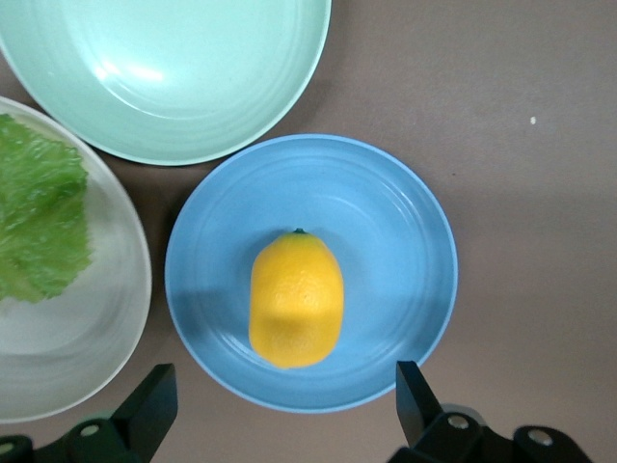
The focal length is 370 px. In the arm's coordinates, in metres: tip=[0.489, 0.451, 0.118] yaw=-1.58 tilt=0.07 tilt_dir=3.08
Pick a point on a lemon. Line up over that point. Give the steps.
Lemon: at (296, 277)
Spot straight below the gripper: (291, 319)
Error right in the image ≈ 0.003 m
Error up in the image ≈ 0.023 m
Image right, in the arm's axes = (cos(yaw), sin(yaw)) = (cos(-1.58), sin(-1.58)) = (-0.009, -1.000)
Image up, in the arm's axes = (-sin(yaw), cos(yaw)) = (1.000, -0.009)
Move = error right × image right + error up × image up = 0.003 × (-0.009, -1.000) + 0.023 × (1.000, -0.009) = (0.023, -0.003) m
Target = tip + move = (0.489, 0.451) + (0.023, -0.003) = (0.512, 0.448) m
Length of the move = √(0.023² + (-0.003)²) = 0.023 m
Lined up before moving (within 0.02 m)? 0.023 ≥ 0.02, so no
